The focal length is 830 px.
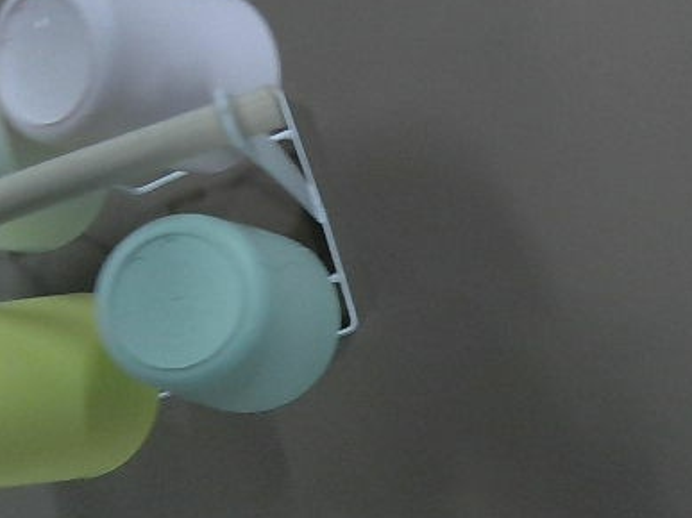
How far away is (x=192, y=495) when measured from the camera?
419 millimetres

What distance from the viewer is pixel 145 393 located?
0.33m

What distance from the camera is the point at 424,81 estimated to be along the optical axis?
1.410 feet

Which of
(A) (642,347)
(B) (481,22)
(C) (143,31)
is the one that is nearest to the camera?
(C) (143,31)

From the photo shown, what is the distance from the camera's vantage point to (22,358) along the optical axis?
289mm

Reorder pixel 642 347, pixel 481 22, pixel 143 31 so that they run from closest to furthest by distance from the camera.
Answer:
pixel 143 31, pixel 642 347, pixel 481 22

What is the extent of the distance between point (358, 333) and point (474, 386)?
6.4 centimetres

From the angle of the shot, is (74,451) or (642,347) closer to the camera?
(74,451)

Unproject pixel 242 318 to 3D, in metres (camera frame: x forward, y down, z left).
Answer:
(0.269, 0.019, 0.033)

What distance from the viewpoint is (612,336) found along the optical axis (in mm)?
403

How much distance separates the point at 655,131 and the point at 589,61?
0.161 ft

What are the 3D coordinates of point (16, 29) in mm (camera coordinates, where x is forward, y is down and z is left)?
(299, -78, 111)

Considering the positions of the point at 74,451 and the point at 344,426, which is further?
the point at 344,426

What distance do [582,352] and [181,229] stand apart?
0.722 feet

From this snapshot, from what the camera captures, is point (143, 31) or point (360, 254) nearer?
point (143, 31)

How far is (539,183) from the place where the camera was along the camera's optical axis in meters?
0.42

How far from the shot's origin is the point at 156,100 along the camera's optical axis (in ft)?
0.99

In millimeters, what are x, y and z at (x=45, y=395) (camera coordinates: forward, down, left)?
(292, 47, 101)

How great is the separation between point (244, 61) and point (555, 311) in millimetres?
193

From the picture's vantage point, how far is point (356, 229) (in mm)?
425

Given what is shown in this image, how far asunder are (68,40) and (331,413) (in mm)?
213

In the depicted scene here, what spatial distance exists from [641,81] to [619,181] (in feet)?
0.17

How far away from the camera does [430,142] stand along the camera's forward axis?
1.397ft
